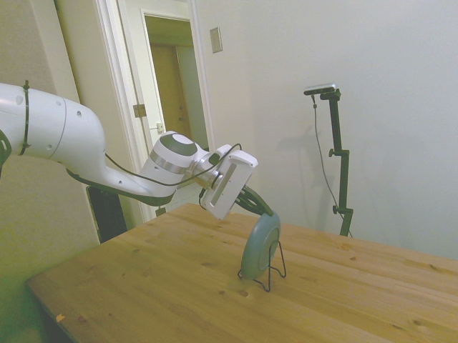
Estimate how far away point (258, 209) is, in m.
0.71
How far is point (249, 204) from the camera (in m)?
0.72
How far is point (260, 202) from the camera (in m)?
0.71
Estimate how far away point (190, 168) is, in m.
0.71
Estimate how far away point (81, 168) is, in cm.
51.2
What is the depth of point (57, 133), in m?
0.44
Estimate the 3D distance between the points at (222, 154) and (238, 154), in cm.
4.0
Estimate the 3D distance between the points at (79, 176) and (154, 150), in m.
0.17
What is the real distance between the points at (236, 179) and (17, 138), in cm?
44.4
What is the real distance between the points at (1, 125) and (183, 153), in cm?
32.7
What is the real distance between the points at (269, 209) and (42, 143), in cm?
49.9
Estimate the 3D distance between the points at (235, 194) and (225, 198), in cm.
3.1
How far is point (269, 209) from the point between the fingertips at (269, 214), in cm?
1.3
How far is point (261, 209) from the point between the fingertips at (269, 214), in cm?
2.6
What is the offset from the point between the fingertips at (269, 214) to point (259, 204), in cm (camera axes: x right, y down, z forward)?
-2.6, -2.5, -0.9
